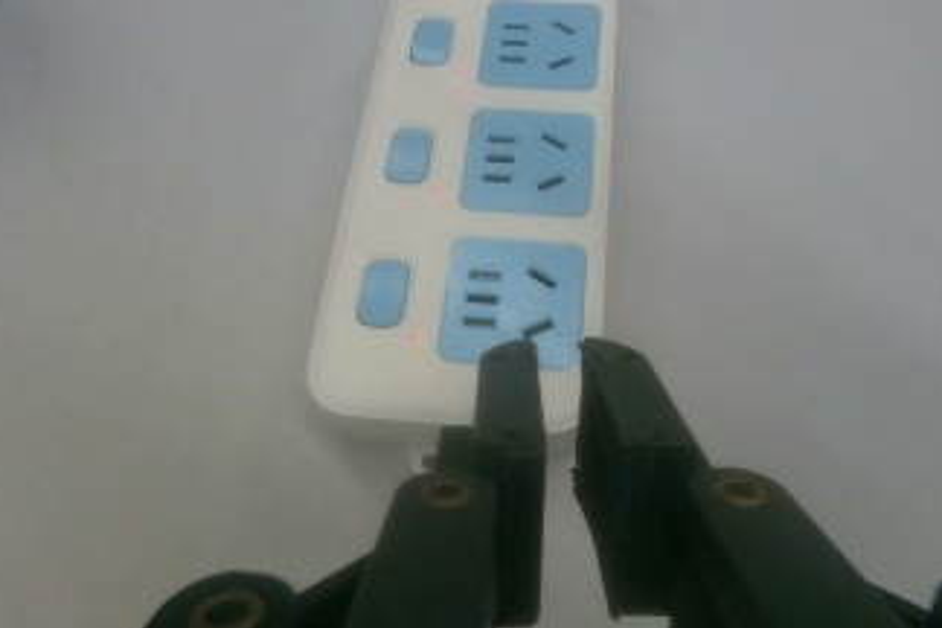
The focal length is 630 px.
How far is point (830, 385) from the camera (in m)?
0.178
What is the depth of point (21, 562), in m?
0.166
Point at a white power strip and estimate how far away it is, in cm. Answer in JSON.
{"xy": [466, 268], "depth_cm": 16.1}
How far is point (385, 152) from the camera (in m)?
0.176
